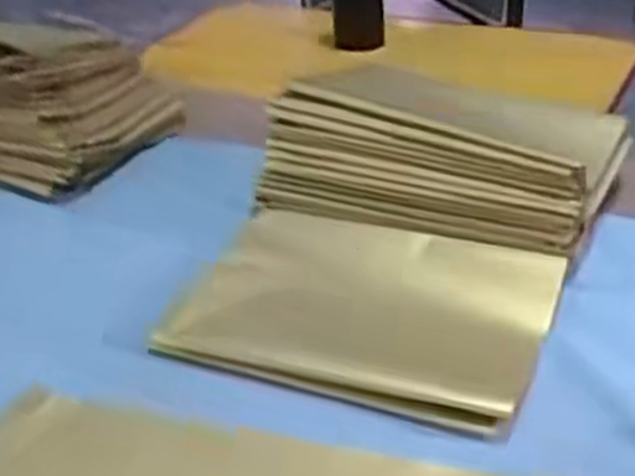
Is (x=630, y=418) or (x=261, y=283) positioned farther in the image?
(x=261, y=283)

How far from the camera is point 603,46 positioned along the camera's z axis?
116.2 cm

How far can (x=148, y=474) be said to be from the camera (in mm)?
585

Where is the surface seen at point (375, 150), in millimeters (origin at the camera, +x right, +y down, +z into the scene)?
(45, -68, 747)

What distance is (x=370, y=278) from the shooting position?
72.1cm

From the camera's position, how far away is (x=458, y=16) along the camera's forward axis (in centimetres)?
131.2

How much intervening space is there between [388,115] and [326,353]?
209mm

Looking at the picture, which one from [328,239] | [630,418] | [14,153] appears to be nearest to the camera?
[630,418]

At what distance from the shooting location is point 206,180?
0.854m

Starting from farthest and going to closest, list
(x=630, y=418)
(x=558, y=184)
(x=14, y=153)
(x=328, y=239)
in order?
(x=14, y=153) → (x=328, y=239) → (x=558, y=184) → (x=630, y=418)

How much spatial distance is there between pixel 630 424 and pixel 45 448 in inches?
13.97

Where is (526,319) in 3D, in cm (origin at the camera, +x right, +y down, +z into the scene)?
(14.7, 5.7, 67.1)

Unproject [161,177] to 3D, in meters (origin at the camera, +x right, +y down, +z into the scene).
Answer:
(-0.135, -0.052, 0.848)

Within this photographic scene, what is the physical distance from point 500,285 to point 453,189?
83mm

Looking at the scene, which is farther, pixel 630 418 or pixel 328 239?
pixel 328 239

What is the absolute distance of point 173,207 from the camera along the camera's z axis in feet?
2.761

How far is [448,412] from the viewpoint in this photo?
585 mm

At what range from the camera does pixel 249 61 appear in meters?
1.184

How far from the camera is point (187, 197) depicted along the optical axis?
0.846 m

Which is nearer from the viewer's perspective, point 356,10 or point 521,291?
point 521,291

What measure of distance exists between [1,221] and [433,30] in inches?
25.39

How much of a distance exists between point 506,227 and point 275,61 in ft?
1.816

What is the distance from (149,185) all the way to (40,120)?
0.382 feet
